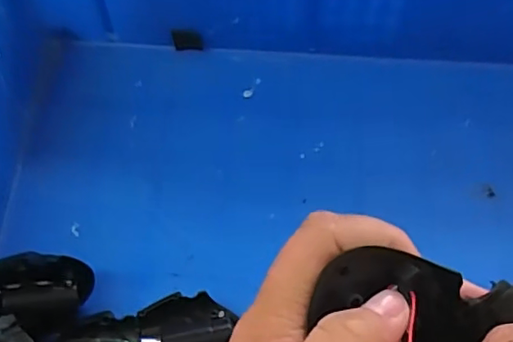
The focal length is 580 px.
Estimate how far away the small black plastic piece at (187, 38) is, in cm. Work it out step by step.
Edge pixels: (171, 40), (203, 40)
True size ~ 2.2 cm
Size in the image = 203 - 171 = 32 px
Distance = focal length * true size / size in the image = 580 * 2.2 / 32 = 39.9 cm
